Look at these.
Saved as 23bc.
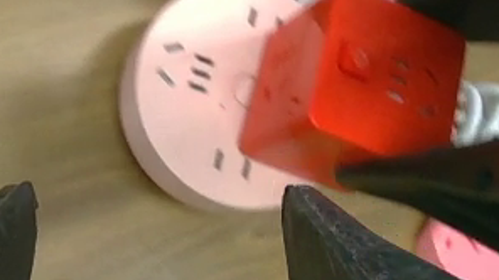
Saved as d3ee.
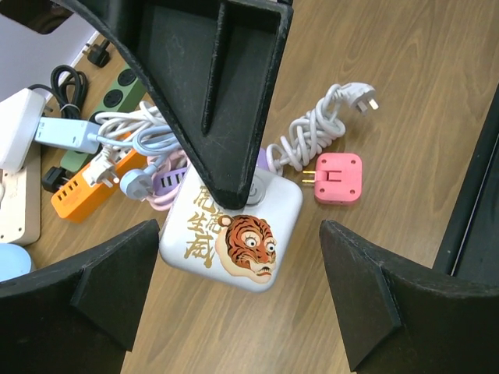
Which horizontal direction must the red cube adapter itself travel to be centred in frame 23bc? Left
